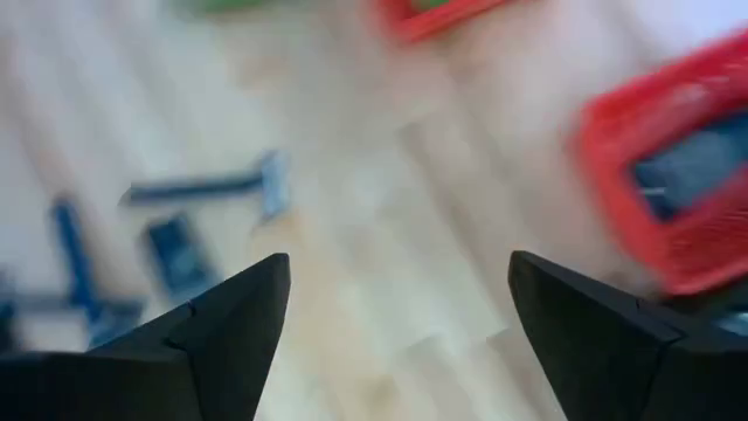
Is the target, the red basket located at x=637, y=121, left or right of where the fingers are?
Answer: Right.
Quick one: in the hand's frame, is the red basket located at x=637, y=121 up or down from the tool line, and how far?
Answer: Up 22 millimetres.
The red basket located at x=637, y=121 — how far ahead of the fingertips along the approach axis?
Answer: 158 millimetres.
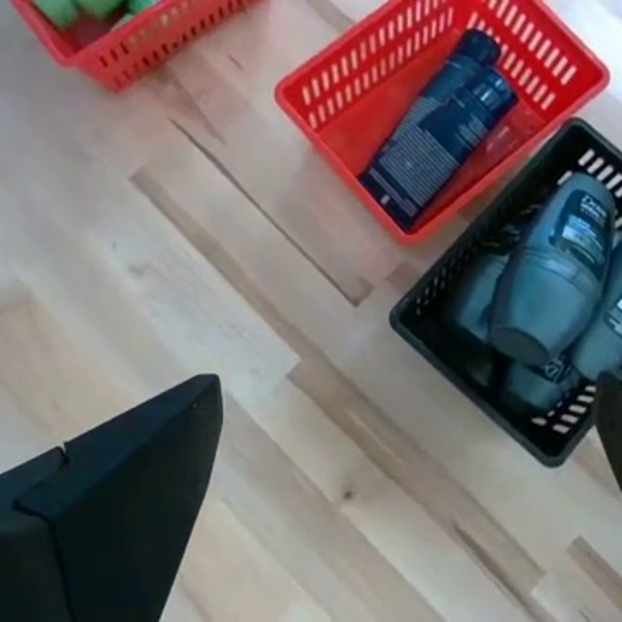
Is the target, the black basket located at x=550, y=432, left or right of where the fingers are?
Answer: Right.
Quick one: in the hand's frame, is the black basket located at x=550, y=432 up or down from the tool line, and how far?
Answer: Down 108 millimetres.
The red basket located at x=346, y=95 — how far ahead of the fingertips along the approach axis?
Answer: 265 millimetres.
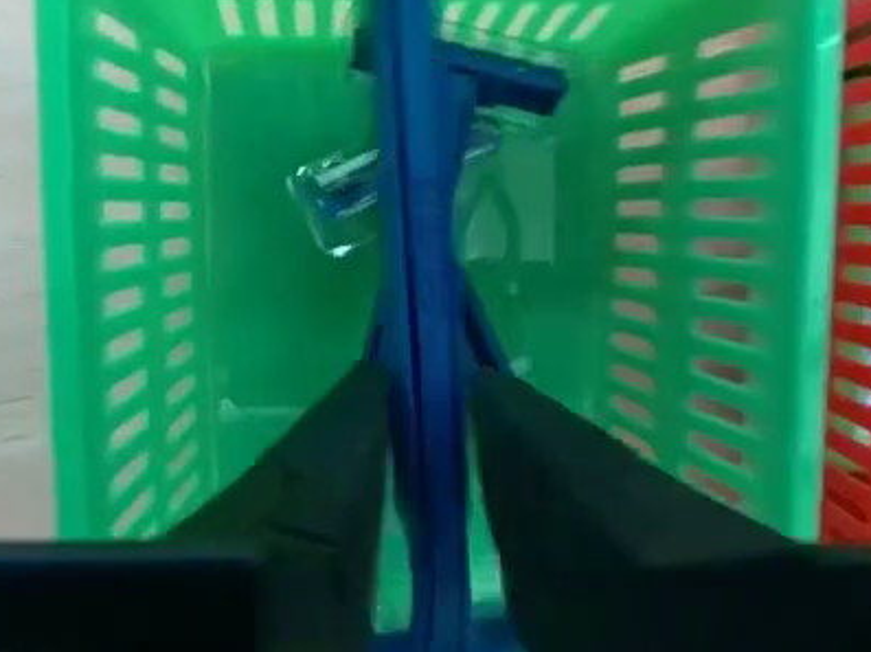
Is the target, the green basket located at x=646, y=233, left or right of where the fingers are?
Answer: Right.
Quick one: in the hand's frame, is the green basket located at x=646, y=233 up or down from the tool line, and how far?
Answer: Up 13 millimetres.
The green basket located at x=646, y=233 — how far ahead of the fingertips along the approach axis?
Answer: 42 millimetres.
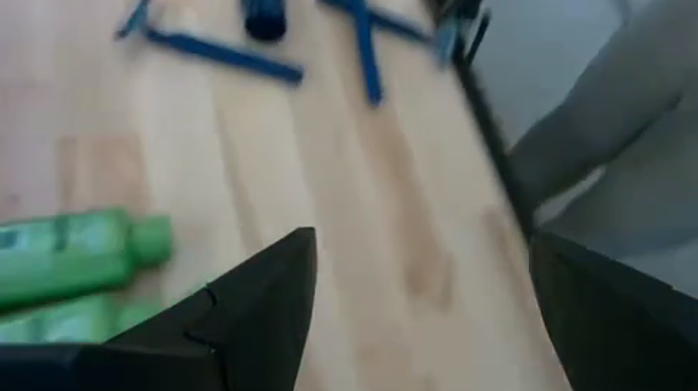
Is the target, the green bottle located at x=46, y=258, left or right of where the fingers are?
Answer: Left.
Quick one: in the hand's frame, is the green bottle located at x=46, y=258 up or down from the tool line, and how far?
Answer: Down 51 millimetres.
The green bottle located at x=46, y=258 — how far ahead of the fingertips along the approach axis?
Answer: 80 millimetres.
